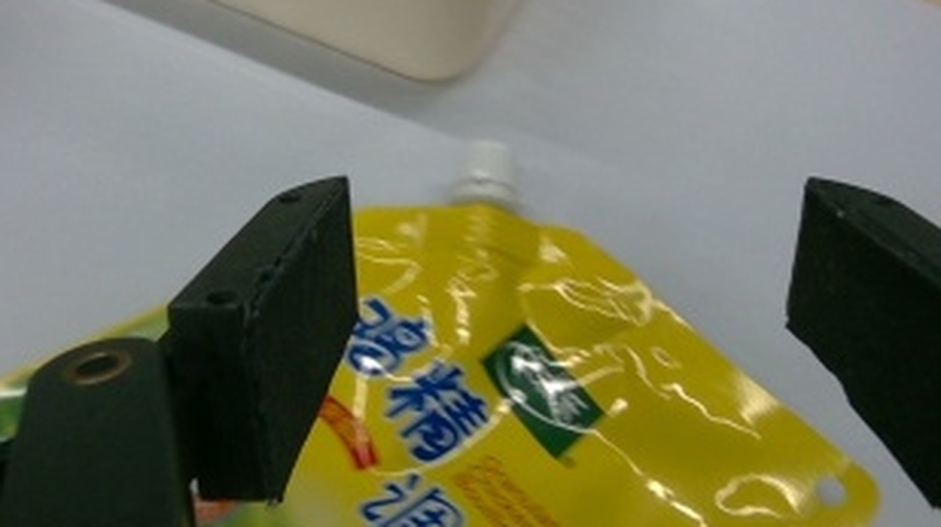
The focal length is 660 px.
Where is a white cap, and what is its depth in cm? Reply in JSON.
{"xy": [488, 169], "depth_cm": 19.9}
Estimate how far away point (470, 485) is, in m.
0.156
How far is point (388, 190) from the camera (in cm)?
21.6
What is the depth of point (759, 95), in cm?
28.0
